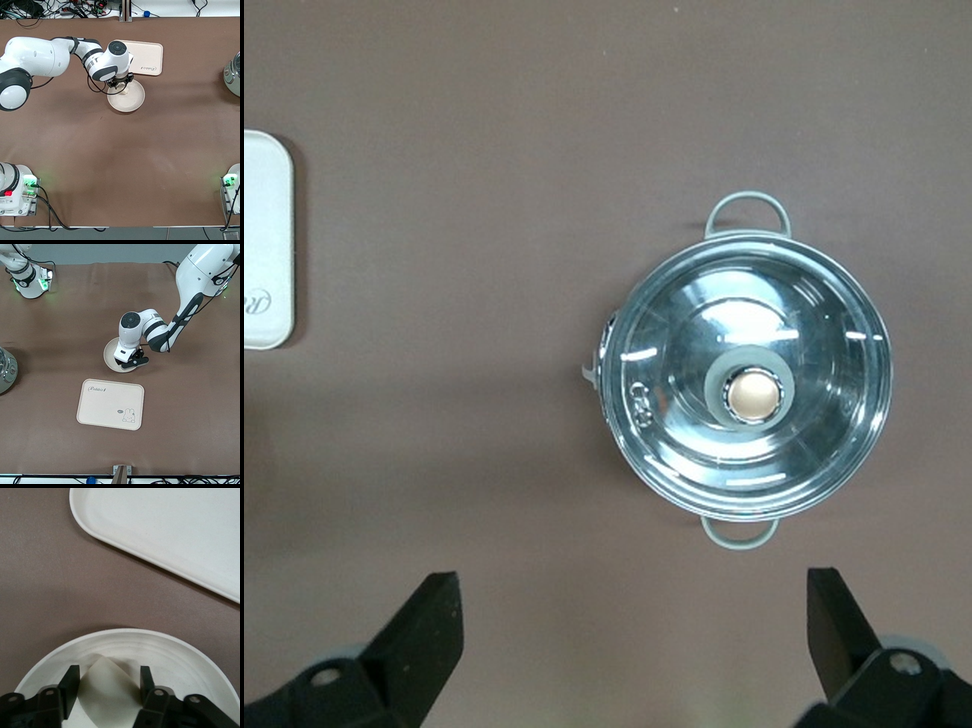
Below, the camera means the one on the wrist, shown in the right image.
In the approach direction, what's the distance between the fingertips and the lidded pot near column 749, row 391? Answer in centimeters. 27.4
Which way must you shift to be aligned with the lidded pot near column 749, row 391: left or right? right
